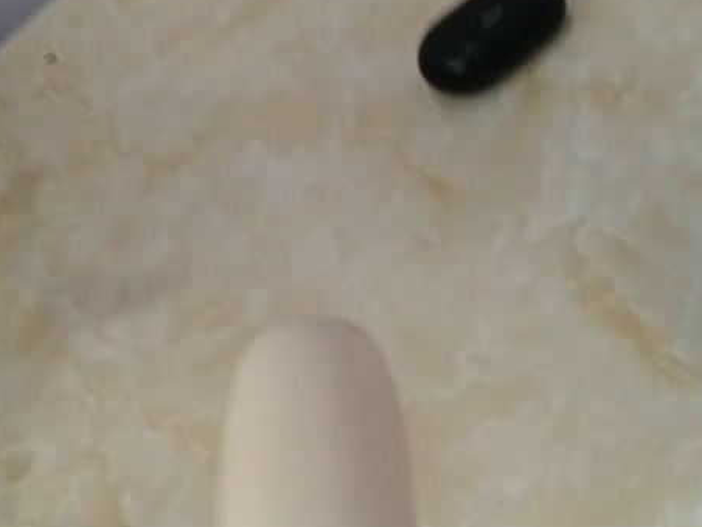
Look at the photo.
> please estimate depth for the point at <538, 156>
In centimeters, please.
28.6 centimeters
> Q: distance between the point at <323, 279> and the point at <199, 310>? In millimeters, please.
59 millimeters
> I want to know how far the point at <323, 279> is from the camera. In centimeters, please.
30.4 centimeters
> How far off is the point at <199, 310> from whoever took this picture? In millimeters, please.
327 millimeters
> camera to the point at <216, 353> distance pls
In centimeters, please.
31.0 centimeters
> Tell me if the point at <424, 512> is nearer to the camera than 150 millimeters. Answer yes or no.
no
